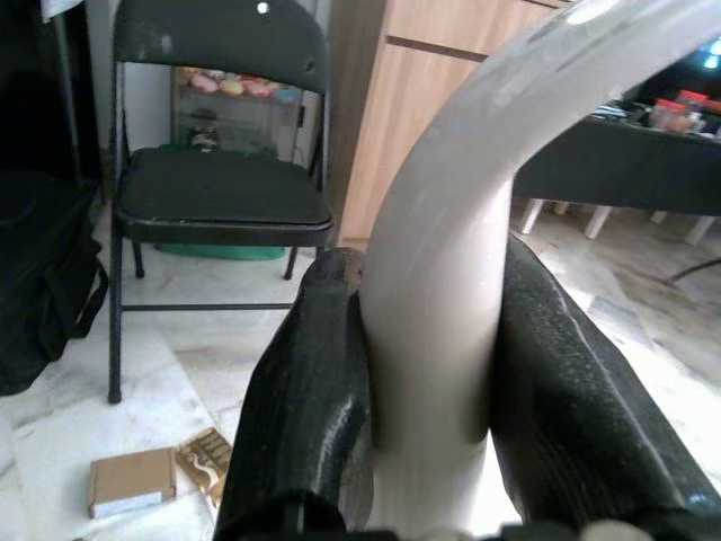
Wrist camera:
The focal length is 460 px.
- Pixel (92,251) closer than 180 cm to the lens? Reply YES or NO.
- YES.
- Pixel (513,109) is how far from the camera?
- 6.8 cm, roughly.
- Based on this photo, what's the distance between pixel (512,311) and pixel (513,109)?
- About 3.0 cm.
